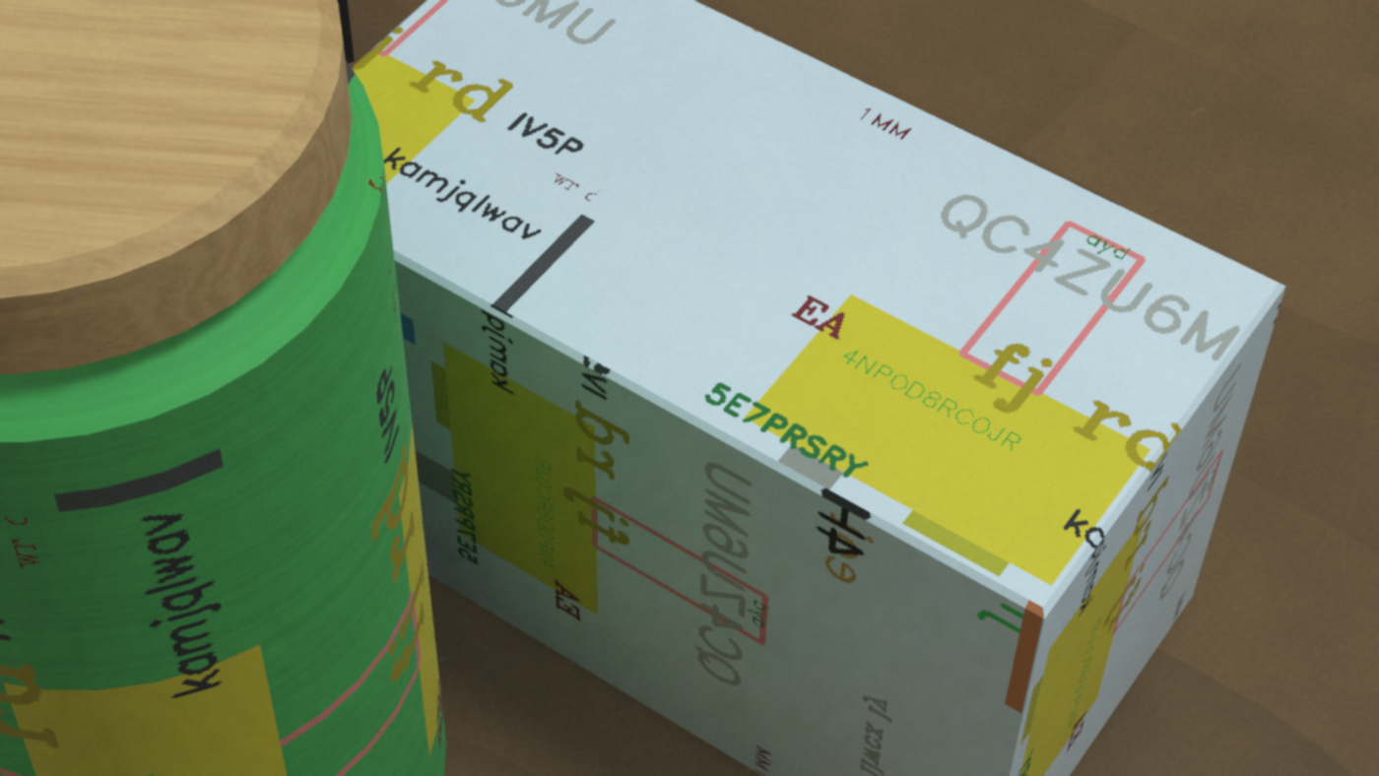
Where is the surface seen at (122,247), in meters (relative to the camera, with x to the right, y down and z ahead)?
(-0.053, -0.013, 0.239)

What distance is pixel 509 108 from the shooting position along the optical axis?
1.155 ft

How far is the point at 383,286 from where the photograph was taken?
278 millimetres

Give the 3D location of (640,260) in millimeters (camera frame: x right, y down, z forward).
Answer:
(-6, -17, 335)

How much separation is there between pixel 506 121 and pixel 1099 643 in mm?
107

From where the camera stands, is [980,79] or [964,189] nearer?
[964,189]

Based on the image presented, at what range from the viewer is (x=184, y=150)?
247mm

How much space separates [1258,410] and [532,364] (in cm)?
14.0

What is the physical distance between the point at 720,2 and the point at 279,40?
0.740 ft

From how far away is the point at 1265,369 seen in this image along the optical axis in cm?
42.1

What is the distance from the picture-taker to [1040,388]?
0.323 metres

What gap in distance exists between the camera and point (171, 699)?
28.9 cm

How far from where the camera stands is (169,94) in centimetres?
25.2

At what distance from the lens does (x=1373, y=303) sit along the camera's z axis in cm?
43.0

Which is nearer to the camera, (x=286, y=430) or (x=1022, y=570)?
(x=286, y=430)

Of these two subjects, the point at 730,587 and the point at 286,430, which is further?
the point at 730,587

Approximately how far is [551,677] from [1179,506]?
0.321ft
